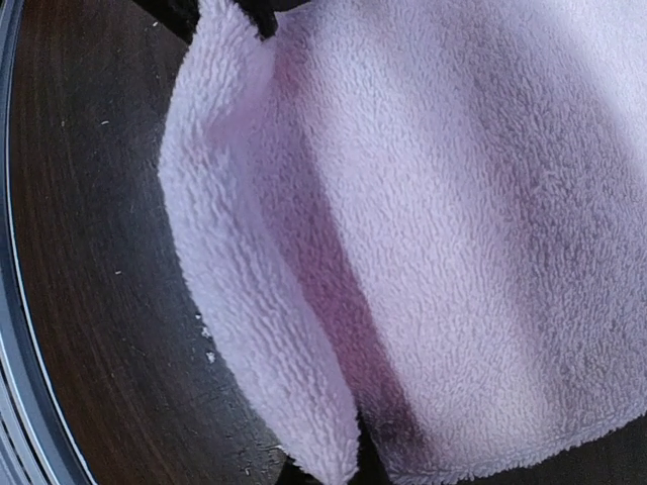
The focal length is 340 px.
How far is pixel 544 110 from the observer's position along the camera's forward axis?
8.5 centimetres

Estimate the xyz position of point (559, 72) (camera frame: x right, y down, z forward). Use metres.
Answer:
(0.074, -0.054, 0.084)

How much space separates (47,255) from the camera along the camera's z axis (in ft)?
0.396

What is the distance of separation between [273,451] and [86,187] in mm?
126

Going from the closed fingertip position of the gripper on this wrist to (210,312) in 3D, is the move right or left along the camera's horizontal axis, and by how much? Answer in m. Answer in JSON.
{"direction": "left", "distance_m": 0.025}

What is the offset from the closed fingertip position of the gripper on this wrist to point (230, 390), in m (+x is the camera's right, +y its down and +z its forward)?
(-0.034, -0.005, 0.011)

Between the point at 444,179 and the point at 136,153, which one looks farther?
the point at 136,153

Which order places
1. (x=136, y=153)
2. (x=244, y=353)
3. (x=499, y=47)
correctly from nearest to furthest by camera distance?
1. (x=244, y=353)
2. (x=499, y=47)
3. (x=136, y=153)

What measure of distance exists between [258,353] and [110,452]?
0.119 meters

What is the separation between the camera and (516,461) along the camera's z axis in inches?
3.19

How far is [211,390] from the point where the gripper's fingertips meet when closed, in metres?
0.043

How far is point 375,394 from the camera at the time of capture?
8.8 cm

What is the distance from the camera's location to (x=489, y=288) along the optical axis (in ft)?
0.279

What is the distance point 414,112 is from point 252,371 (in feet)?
0.258

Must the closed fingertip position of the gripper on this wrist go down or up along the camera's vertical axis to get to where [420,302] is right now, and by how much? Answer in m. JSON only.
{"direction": "up", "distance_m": 0.038}

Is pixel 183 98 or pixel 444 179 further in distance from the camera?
pixel 444 179

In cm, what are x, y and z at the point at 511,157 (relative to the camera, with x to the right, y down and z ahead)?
(5.2, -2.4, 8.7)

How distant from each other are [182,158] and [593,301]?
0.115m

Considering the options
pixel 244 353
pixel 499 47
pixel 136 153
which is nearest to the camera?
pixel 244 353

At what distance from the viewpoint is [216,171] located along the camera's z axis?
0.068m

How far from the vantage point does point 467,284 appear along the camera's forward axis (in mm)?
86

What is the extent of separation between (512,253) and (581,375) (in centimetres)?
4.6

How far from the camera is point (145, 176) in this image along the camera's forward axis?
0.113 meters

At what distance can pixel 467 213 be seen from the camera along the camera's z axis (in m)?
0.087

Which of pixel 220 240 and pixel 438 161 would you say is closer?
pixel 220 240

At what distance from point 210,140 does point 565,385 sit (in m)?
0.116

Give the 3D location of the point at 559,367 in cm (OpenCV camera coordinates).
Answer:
(6.8, 3.7, 8.0)
